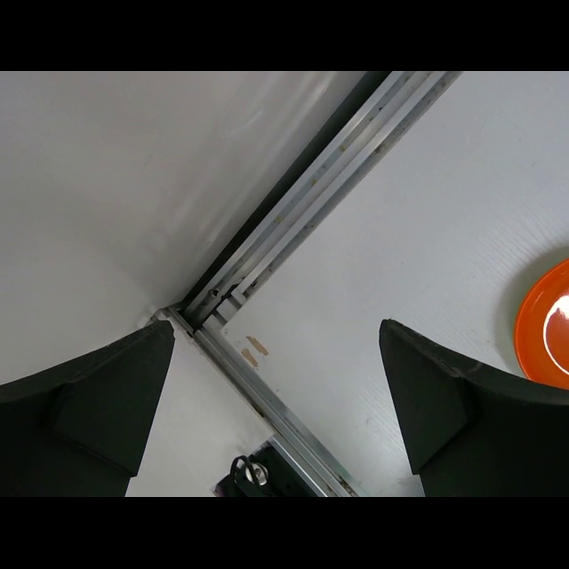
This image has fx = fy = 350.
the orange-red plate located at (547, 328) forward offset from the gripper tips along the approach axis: 82 mm
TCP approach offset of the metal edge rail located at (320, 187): 252 mm
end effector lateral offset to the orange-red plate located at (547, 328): right: 236 mm
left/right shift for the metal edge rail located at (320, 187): right: 44 mm
